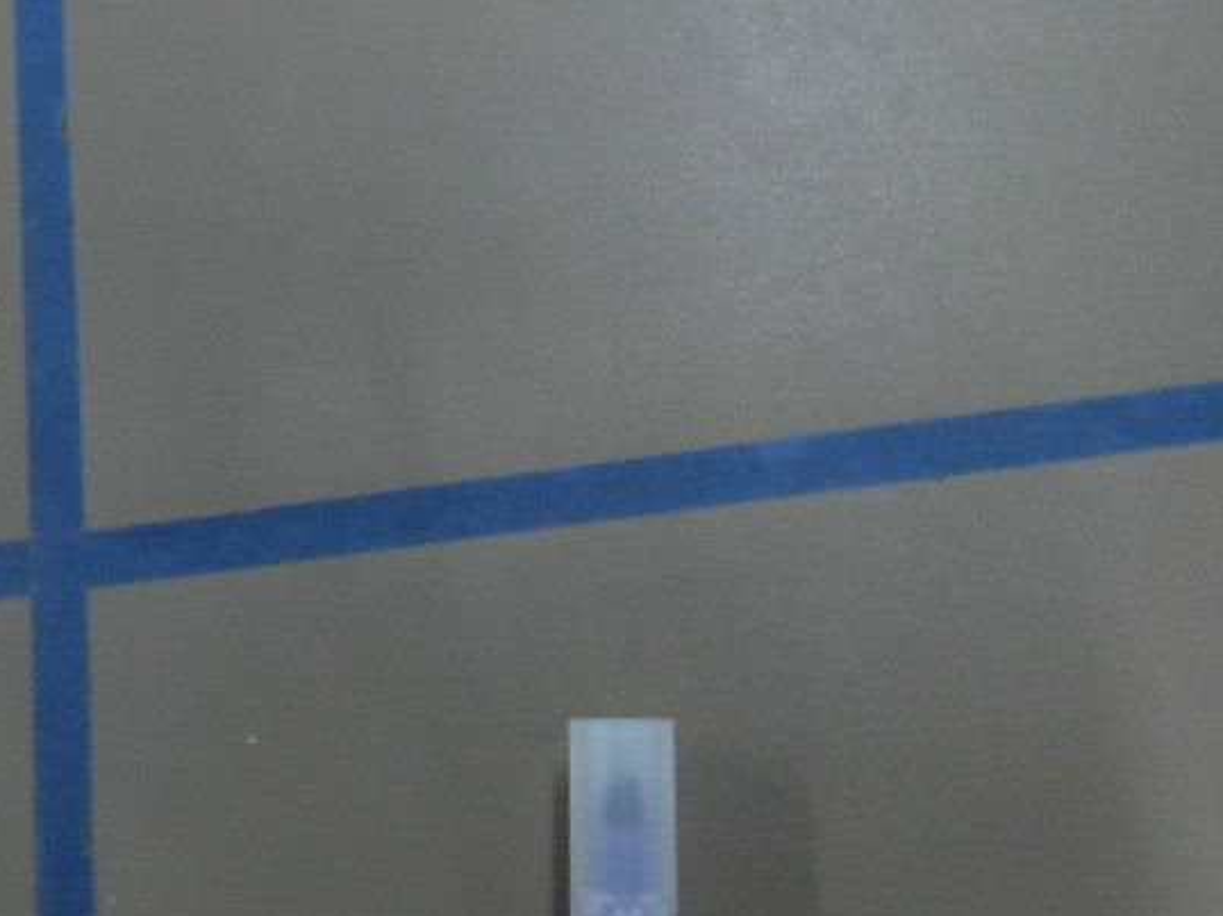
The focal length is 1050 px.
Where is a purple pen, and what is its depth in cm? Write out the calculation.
Pixel: (621, 758)
Opposite edges: (571, 877), (676, 877)
Span in pixels = 676 − 571 = 105 px
Real span ≈ 1.5 cm
Depth = focal length × real span ÷ span in pixels = 1050 × 1.5 ÷ 105 = 15.0 cm
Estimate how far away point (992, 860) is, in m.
0.162
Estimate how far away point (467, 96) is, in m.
0.196
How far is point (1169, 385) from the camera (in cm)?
17.4
